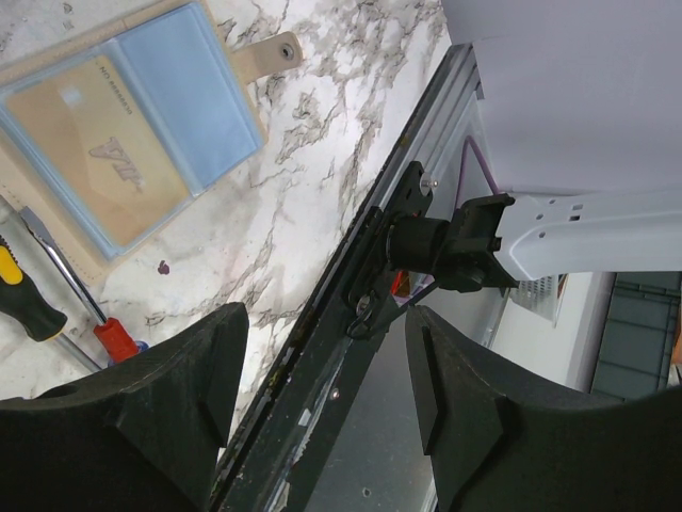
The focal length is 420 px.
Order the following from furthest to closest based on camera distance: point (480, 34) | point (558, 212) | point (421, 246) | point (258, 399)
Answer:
point (480, 34)
point (421, 246)
point (258, 399)
point (558, 212)

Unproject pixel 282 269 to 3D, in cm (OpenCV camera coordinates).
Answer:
(-5.2, 0.7, 35.6)

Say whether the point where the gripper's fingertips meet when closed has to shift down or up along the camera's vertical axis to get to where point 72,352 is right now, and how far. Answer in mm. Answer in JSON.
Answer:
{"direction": "down", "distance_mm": 31}

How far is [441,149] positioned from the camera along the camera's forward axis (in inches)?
22.16

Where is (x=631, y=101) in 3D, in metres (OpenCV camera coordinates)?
(0.377, -0.209, 0.543)

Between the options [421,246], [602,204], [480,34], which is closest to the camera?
[602,204]

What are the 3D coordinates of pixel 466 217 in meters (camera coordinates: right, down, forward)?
(0.119, -0.043, 0.407)

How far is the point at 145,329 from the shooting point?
10.36 inches

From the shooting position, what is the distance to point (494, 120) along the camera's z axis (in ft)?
2.15

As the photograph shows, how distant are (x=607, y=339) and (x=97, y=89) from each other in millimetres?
2428

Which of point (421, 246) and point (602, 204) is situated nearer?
point (602, 204)

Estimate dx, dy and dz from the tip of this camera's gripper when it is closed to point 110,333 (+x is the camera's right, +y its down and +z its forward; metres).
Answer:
(-0.122, 0.021, 0.079)

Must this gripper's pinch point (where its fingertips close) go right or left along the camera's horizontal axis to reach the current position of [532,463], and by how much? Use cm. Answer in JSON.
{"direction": "right", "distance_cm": 3.2}

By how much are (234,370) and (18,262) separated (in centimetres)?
14.8

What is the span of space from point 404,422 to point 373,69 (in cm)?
47.6

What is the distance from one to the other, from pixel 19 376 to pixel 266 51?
23.6 cm

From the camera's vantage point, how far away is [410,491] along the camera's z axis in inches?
26.61

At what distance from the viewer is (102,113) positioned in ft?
0.70

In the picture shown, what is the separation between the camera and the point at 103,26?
0.22m

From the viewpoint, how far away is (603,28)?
486 millimetres

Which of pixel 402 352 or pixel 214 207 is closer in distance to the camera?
pixel 214 207

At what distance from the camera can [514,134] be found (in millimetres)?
664

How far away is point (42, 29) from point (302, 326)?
0.913ft

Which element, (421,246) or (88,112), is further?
(421,246)

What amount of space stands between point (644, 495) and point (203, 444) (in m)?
0.09

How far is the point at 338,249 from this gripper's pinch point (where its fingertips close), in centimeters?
26.9

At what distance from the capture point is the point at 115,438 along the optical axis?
0.06 metres
